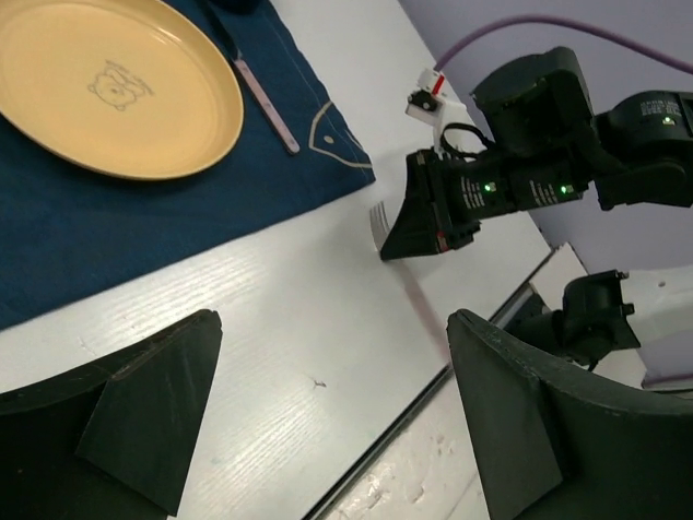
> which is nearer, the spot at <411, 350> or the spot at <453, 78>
the spot at <411, 350>
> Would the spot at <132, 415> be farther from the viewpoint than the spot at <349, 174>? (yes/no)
no
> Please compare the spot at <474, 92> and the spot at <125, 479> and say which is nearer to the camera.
the spot at <125, 479>
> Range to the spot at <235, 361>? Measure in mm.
333 millimetres
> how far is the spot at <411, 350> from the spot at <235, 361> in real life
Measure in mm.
194 millimetres
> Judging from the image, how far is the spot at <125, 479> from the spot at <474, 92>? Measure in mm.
325 millimetres
